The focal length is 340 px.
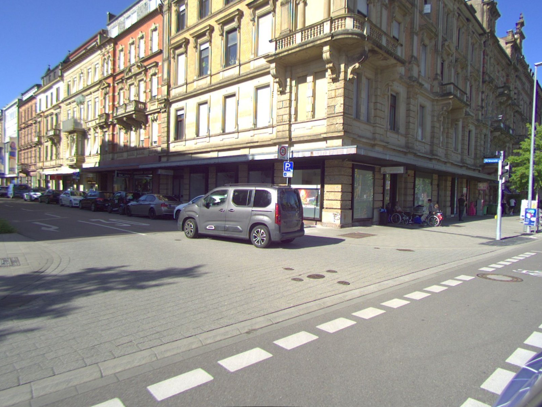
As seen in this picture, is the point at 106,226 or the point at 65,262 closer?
the point at 65,262

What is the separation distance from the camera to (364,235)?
530 inches

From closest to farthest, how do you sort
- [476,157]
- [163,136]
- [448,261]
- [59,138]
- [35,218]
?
[448,261]
[35,218]
[163,136]
[476,157]
[59,138]

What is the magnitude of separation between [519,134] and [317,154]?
132 feet

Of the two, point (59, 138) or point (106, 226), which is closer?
point (106, 226)

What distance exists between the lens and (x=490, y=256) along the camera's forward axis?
946cm

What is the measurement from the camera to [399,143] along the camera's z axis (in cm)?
2005

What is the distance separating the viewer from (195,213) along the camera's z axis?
36.1ft

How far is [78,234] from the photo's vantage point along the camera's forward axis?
11713mm

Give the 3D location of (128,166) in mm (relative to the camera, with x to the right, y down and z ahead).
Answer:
(-11202, -2784, 26189)

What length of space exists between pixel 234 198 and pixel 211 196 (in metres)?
0.87

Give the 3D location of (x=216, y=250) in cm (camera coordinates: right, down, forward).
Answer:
(-144, 120, 895)

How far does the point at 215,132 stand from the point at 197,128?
2.12 metres

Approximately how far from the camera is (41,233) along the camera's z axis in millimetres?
11875

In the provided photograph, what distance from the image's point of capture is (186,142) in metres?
24.2

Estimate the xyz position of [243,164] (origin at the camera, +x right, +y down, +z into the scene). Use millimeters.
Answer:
(-1656, -2265, 20125)

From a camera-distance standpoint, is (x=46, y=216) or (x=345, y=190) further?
(x=46, y=216)

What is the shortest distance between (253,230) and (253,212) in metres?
0.56

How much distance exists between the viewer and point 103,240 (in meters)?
10.1

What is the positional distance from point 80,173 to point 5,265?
3552 centimetres

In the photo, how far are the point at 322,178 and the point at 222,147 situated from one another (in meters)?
7.87

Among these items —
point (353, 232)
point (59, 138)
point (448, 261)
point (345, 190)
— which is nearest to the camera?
point (448, 261)

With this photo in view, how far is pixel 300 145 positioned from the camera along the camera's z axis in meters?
17.4
